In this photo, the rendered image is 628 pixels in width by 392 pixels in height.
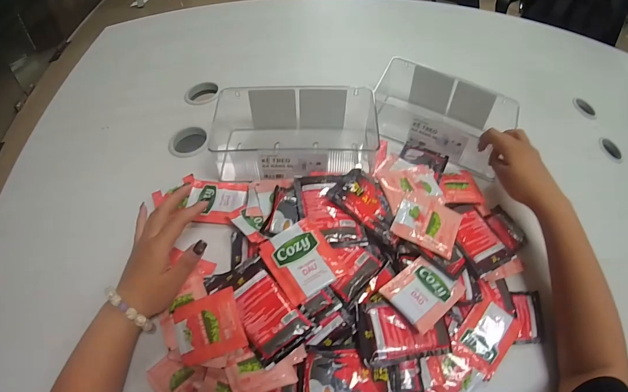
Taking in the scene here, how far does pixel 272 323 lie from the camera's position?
324mm

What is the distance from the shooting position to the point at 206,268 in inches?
15.34

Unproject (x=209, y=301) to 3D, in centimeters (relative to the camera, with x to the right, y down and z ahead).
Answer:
(-10.7, 10.8, 34.3)

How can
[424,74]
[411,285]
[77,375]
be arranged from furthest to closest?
1. [424,74]
2. [411,285]
3. [77,375]

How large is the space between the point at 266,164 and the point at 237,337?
0.210 metres

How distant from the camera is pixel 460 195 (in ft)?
1.412

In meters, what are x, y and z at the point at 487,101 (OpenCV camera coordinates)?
(0.266, -0.151, 0.492)

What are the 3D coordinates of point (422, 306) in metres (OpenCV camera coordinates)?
(0.109, 0.108, 0.331)

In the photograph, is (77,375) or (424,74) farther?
(424,74)

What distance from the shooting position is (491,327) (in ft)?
1.093

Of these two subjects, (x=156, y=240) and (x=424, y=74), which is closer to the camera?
(x=156, y=240)

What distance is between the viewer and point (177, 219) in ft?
1.127

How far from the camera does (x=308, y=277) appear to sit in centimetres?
34.7

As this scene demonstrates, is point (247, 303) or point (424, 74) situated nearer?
point (247, 303)

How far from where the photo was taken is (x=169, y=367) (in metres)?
0.318

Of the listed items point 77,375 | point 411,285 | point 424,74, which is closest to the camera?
point 77,375

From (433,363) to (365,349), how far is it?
7.6cm

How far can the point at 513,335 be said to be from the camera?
0.329m

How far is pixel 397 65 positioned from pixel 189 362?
0.496 meters

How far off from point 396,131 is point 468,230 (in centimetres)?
19.0

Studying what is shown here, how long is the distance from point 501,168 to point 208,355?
15.41 inches

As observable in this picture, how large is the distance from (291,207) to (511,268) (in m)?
0.278

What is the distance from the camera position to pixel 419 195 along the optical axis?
41.6 centimetres
